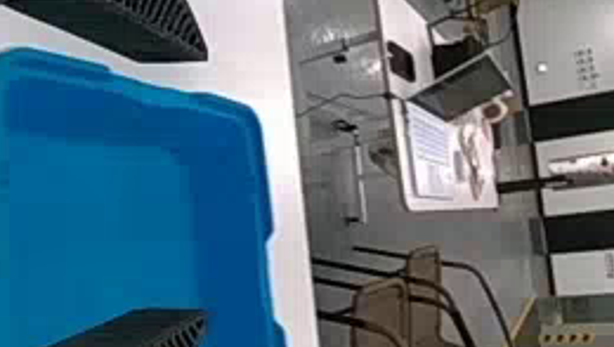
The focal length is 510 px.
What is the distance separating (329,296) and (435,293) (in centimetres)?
48.9

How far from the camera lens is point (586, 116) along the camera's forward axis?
6161 millimetres

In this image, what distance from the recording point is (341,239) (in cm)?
236.3

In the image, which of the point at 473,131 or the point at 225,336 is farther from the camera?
the point at 473,131

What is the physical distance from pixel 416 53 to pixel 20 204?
1.217 metres

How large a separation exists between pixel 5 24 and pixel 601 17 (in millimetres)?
7194

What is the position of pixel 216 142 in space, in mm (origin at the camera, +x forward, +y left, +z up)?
(488, 81, 28)

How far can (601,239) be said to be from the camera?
611.5 centimetres

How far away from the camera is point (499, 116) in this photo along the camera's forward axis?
83.18 inches

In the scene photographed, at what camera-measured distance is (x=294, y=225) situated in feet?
2.159

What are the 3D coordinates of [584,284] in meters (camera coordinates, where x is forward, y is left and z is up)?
(6.187, -3.602, -1.452)

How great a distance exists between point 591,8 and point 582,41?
436mm

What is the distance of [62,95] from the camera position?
0.351m

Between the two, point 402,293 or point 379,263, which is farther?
point 379,263

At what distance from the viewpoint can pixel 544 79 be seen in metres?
6.382

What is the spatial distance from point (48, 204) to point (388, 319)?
1454 millimetres

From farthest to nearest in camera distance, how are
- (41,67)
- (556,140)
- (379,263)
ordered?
(556,140) → (379,263) → (41,67)

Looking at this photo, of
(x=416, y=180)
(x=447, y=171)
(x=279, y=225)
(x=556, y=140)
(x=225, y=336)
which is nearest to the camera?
(x=225, y=336)

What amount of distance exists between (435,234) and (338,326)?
1552 millimetres

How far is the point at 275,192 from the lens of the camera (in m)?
0.631

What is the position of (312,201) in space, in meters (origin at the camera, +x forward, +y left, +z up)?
(2.200, -0.032, -0.121)

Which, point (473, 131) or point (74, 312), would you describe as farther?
point (473, 131)

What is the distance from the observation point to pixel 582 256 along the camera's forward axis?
620.7cm
